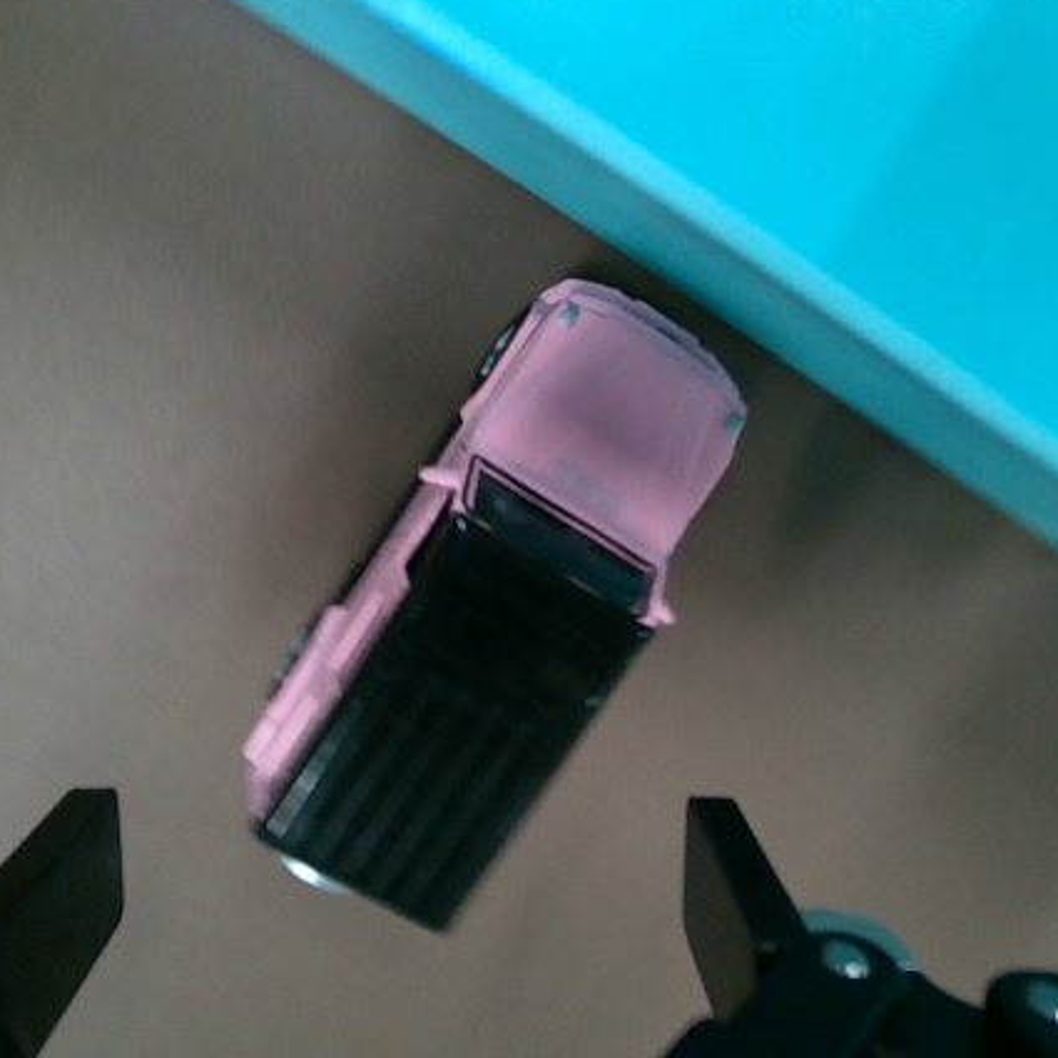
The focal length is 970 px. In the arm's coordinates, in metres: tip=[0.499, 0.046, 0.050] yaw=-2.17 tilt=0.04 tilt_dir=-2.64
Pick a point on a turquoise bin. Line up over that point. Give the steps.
Turquoise bin: at (924, 118)
Going straight down, the gripper lands at: (412, 777)
Offset right in the picture: about 0.113 m
Offset up in the picture: about 0.126 m
Picture right, in the arm's axes = (cos(yaw), sin(yaw)) = (cos(-2.17), sin(-2.17)) = (-0.564, -0.826)
Picture up, in the arm's axes = (-sin(yaw), cos(yaw)) = (0.826, -0.564)
Move = offset right * picture right + offset up * picture up = 0.113 * (-0.564, -0.826) + 0.126 * (0.826, -0.564) = (0.040, -0.164) m
New position = tip + move = (0.499, 0.046) + (0.040, -0.164) = (0.539, -0.118) m
Distance to move = sqrt(0.040^2 + (-0.164)^2) = 0.169 m
Already lined up (within 0.02 m)? 0.169 >= 0.02, so no
